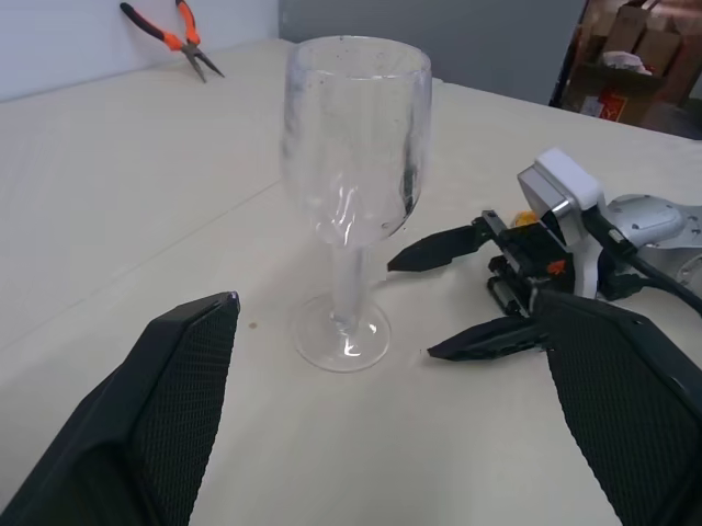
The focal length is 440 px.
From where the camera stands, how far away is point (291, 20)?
0.91 metres

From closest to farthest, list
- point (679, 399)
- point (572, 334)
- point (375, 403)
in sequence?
1. point (679, 399)
2. point (572, 334)
3. point (375, 403)

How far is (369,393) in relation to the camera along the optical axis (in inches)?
10.22

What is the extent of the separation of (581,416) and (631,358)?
0.063ft

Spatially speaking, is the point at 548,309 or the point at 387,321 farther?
the point at 387,321

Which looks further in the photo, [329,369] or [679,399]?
[329,369]

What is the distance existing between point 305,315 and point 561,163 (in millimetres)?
187

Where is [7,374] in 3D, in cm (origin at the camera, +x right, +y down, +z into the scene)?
(-20.5, 6.5, 25.4)

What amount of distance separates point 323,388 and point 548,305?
187 mm

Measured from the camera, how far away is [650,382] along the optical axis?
0.215ft

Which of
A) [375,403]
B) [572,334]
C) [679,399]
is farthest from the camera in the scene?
[375,403]

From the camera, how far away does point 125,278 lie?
0.32m

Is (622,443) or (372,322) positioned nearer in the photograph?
(622,443)

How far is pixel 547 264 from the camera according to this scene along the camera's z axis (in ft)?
0.92

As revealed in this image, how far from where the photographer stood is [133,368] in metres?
0.07

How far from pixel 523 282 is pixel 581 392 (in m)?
0.22

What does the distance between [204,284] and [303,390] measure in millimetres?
118

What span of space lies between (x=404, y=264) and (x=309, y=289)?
73 millimetres

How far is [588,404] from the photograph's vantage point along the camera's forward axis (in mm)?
81

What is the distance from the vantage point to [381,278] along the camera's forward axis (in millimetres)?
337

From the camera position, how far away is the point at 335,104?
16.8 cm

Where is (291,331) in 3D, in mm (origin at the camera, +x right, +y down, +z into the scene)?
(-41, 45, 291)

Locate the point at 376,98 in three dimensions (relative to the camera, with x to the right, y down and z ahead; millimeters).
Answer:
(9, -64, 165)
